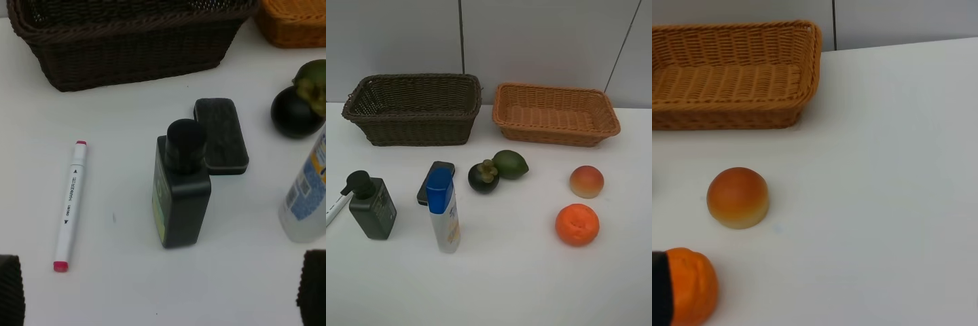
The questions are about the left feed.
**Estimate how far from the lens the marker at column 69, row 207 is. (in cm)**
Depth: 40.9 cm.

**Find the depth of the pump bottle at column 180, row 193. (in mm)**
Roughly 324 mm from the viewpoint.

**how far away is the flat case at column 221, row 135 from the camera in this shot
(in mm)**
The camera is 477 mm from the flat case at column 221, row 135.

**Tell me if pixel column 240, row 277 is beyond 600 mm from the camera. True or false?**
false

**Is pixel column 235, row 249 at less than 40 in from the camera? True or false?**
true

